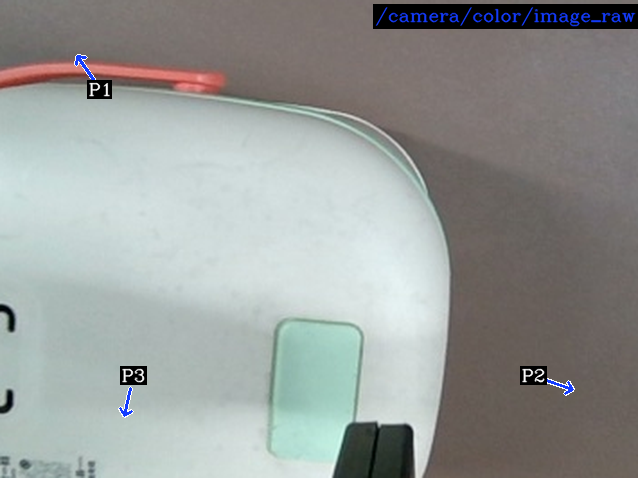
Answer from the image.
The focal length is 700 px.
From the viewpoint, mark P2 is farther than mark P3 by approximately 167 millimeters.
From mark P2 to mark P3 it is 265 millimeters.
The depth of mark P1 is 391 millimeters.
